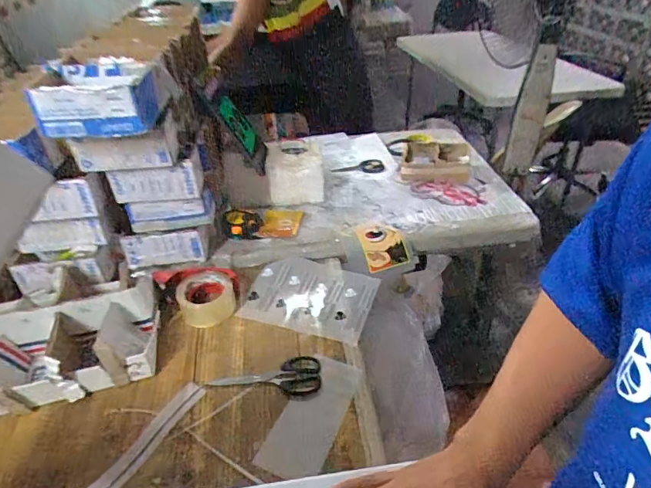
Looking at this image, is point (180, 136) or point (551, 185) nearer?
point (180, 136)

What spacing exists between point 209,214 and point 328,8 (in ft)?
3.04

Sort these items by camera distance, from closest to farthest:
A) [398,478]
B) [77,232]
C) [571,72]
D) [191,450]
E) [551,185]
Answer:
[398,478], [191,450], [77,232], [571,72], [551,185]

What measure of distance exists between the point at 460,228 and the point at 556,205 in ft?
5.89

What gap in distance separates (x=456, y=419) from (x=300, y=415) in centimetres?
109.5

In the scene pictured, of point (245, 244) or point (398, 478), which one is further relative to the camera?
point (245, 244)

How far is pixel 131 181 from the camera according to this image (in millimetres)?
802

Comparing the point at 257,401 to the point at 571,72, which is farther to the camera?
the point at 571,72

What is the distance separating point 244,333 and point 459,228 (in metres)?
0.55

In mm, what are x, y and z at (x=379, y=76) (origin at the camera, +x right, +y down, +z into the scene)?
(315, -979, 2548)

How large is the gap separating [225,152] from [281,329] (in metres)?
0.41

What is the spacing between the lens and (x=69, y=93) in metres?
0.62

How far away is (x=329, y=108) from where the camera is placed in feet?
7.13

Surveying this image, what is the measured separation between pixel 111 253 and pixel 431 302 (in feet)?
3.36

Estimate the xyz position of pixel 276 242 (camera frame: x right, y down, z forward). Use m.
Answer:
(-0.109, -0.004, 0.989)

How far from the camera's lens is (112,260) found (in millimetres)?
845

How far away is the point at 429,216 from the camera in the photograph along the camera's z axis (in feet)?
3.50

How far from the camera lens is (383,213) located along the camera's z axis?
1069 millimetres

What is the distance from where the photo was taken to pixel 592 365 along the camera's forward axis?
39.5 centimetres

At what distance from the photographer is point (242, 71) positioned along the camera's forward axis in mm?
1430

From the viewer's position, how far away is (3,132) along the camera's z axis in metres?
0.79

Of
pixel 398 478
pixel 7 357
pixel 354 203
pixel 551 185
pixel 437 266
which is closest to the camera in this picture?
pixel 398 478

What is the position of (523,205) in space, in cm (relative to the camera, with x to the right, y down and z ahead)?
(49.7, -9.6, 108.8)
